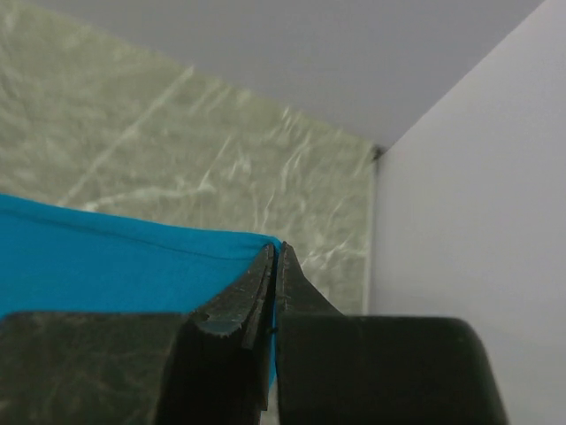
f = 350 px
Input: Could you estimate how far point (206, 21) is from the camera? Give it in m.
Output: 0.479m
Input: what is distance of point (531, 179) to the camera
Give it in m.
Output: 0.334m
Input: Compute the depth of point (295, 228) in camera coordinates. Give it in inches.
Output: 19.2in
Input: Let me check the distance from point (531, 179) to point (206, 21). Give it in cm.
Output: 44.4cm
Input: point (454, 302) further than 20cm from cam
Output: yes
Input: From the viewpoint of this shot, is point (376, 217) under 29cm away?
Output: no
